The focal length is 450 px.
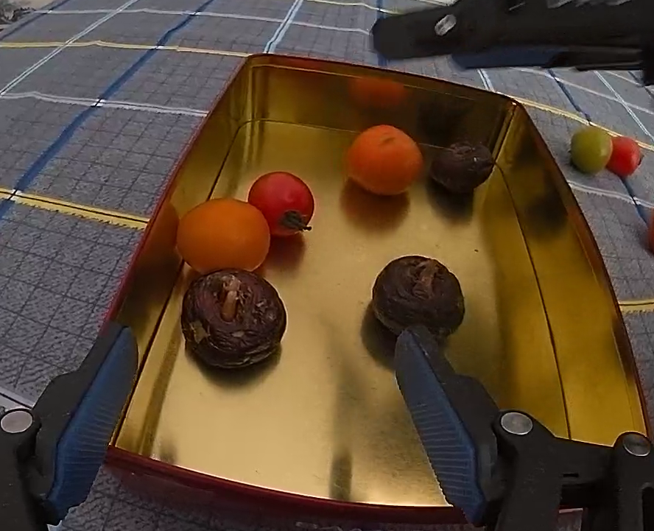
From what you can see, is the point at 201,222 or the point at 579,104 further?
the point at 579,104

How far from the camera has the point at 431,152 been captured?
0.282m

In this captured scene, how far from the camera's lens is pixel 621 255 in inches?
9.69

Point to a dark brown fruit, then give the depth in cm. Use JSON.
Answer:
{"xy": [462, 166], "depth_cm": 24.3}

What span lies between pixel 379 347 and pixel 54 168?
0.207m

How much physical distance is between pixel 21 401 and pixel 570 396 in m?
0.219

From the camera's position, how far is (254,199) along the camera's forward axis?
199 millimetres

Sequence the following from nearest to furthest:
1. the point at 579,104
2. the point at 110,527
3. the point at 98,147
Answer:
the point at 110,527
the point at 98,147
the point at 579,104

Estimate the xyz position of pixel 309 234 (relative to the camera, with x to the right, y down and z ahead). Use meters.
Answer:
(-0.008, -0.015, 0.223)

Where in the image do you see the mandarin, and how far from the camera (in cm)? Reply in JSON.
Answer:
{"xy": [383, 158], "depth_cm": 22.8}

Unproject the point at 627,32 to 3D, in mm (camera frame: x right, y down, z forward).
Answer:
(74, -51, 79)

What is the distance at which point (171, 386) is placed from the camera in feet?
0.523

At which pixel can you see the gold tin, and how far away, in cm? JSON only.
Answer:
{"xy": [586, 257], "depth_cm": 17.4}

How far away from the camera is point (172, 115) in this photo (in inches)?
10.97

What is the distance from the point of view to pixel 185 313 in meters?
0.159

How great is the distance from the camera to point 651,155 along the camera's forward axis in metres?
0.357

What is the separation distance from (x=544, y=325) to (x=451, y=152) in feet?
0.366

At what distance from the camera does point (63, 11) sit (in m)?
0.417

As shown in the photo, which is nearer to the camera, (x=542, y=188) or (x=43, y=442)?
(x=43, y=442)

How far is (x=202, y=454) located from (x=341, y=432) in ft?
0.164
